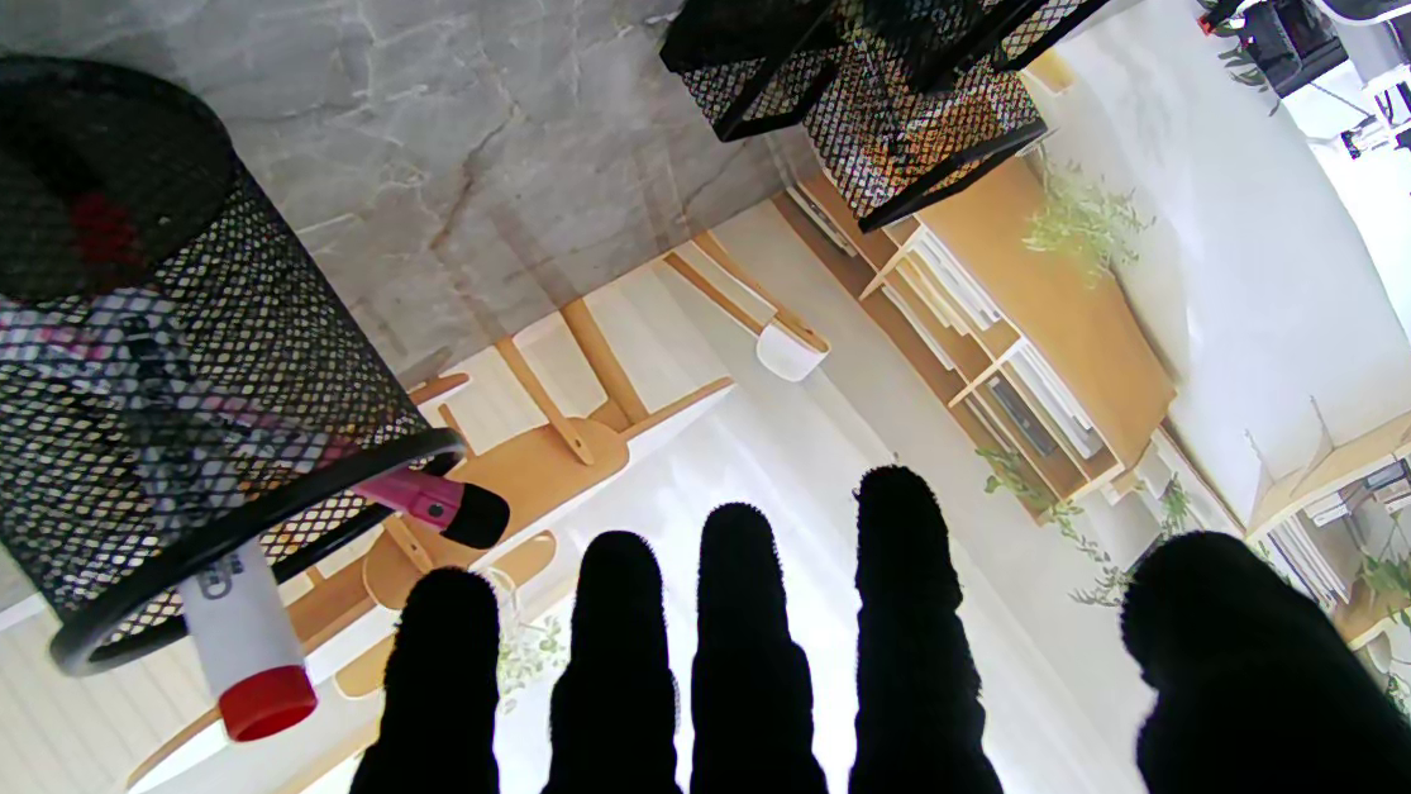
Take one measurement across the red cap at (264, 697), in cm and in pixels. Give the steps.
True size ≈ 1.1 cm
Opposite edges: (254, 674), (279, 731)
Size in pixels = √((279 - 254)² + (731 - 674)²) = 62 px
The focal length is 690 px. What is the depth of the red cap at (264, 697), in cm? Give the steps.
Depth = focal length × true size / size in pixels = 690 × 1.1 / 62 = 12.2 cm
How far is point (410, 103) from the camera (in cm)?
20.1
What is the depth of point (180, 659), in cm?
38.8
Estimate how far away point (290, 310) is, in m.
0.15
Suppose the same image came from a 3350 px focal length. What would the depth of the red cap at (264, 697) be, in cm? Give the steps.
Depth = focal length × true size / size in pixels = 3350 × 1.1 / 62 = 59.4 cm
